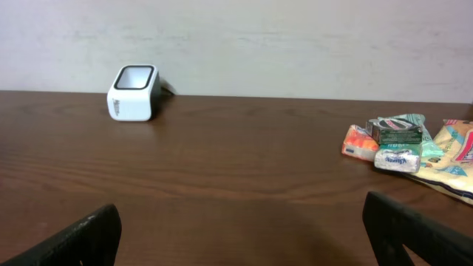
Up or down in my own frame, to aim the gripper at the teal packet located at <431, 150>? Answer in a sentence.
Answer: It's down in the gripper's frame.
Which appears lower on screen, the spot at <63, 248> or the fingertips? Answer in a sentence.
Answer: In the shot, the spot at <63, 248> appears lower than the fingertips.
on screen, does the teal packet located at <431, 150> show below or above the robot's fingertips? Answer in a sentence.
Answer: The teal packet located at <431, 150> appears above the robot's fingertips in the photo.
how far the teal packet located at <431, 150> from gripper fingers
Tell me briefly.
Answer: About 16.1 inches.
